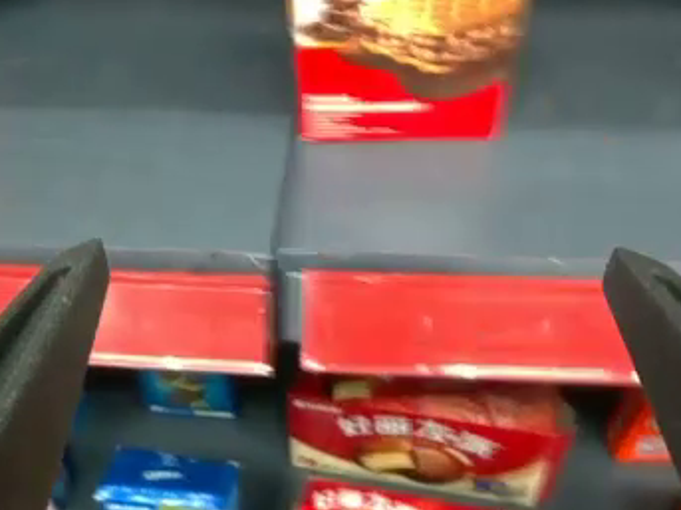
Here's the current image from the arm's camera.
- Not the pixel distance, the real one: how far is the wafer box seen at (x=409, y=26) from the spot at (x=497, y=360)? Tell me briefly.
- About 15.8 cm.
- Not the pixel distance, the real one: how far is the spot at (x=251, y=409) from the spot at (x=441, y=32)? Tell me briefly.
- About 42.9 cm.
- Not the pixel distance, the real one: how far is the spot at (x=300, y=207) from the spot at (x=259, y=72)? Tell me briefly.
- About 12.9 cm.
- Not the pixel distance, the real one: how far is the spot at (x=455, y=215) from the spot at (x=209, y=183)? Tell me briefly.
- About 11.4 cm.
- Camera distance of the spot at (x=300, y=207)? Answer in a sentence.
- It's about 29.4 cm away.
- Which has the larger depth value, the spot at (x=259, y=72) or the spot at (x=497, y=360)? Tell me briefly.
- Farther: the spot at (x=259, y=72)
